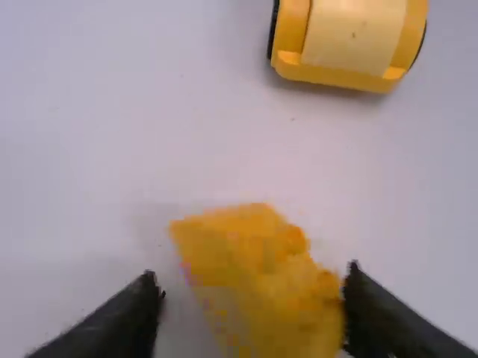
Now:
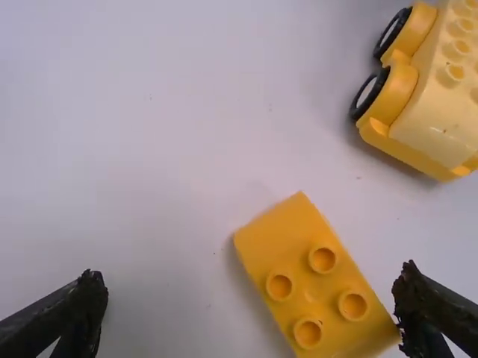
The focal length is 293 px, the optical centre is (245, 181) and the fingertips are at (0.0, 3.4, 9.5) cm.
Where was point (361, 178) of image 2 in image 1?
[295, 118]
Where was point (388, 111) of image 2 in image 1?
[292, 37]
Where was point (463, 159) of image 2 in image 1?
[388, 59]
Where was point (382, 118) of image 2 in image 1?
[290, 48]
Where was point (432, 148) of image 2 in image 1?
[350, 59]
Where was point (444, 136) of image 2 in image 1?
[355, 41]
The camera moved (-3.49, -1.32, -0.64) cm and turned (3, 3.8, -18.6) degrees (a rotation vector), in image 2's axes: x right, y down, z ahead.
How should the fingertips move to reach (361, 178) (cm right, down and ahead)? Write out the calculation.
In image 1: (295, 118)
Lens distortion: small
Corrected for the turn = (295, 118) rotated by (-3, -3.8, 18.6) degrees = (290, 150)
Parallax in x = 290 − 361 = -71 px
Pixels from centre = 290 − 245 = 45 px
Depth = (focal length × move right − pixels from centre × move ahead) ÷ parallax = (293 × (-3.49) − 45 × (-0.64)) ÷ (-71) = (-1022.57 − (-28.8)) ÷ (-71) = -993.77 ÷ (-71) = 14.0 cm
Right of the camera = (x − centre x) × depth ÷ focal length = (361 − 245) × 14.0 ÷ 293 = 5.5 cm
Down from the camera = (y − centre y) × depth ÷ focal length = (178 − 181) × 14.0 ÷ 293 = -0.1 cm
Offset = (right, down, depth) − fingertips = (5.5, -0.1, 14.0) − (0.0, 3.4, 9.5) = (5.5, -3.5, 4.5) cm
Is that point where the fingertips would close? no
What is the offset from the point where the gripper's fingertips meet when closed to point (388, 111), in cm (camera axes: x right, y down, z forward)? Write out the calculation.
In image 1: (292, 37)
Lens distortion: small
Corrected for the turn = (292, 37) rotated by (-3, -3.8, 18.6) degrees = (311, 76)
Parallax in x = 311 − 388 = -77 px
Pixels from centre = 311 − 245 = 66 px
Depth = (focal length × move right − pixels from centre × move ahead) ÷ parallax = (293 × (-3.49) − 66 × (-0.64)) ÷ (-77) = (-1022.57 − (-42.24)) ÷ (-77) = -980.33 ÷ (-77) = 12.7 cm
Right of the camera = (x − centre x) × depth ÷ focal length = (388 − 245) × 12.7 ÷ 293 = 6.2 cm
Down from the camera = (y − centre y) × depth ÷ focal length = (111 − 181) × 12.7 ÷ 293 = -3.0 cm
Offset = (right, down, depth) − fingertips = (6.2, -3.0, 12.7) − (0.0, 3.4, 9.5) = (6.2, -6.4, 3.2) cm
Is that point where the fingertips would close? no
